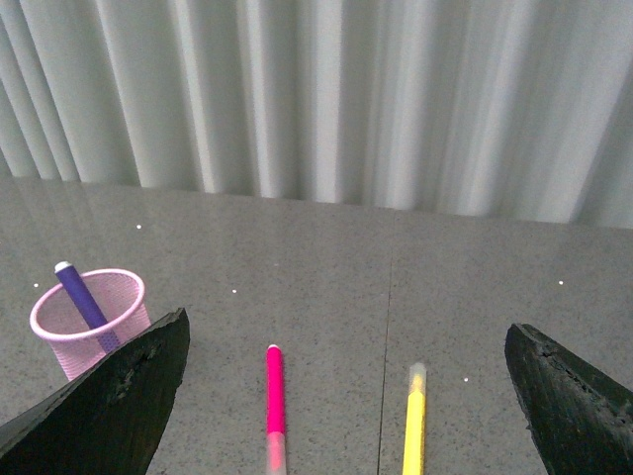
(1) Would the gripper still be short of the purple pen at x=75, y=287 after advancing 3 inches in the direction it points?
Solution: yep
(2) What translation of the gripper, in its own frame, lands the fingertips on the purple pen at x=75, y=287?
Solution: 7.9 inches to the left; 4.6 inches down; 6.9 inches forward
